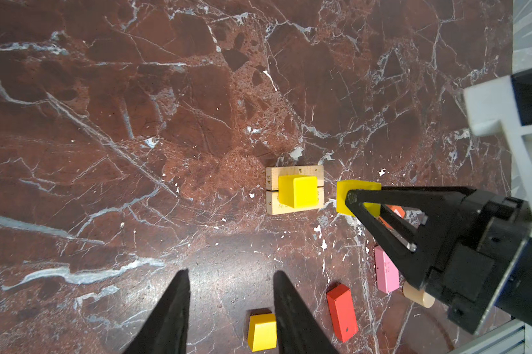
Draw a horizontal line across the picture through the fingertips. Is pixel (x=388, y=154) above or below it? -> above
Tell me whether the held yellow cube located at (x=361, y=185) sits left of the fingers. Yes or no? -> no
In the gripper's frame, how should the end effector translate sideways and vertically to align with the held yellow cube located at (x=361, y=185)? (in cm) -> right by 12.8 centimeters, down by 2.8 centimeters
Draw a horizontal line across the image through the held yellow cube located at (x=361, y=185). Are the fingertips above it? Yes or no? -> no
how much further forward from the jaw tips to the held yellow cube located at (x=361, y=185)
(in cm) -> 11.8 centimeters
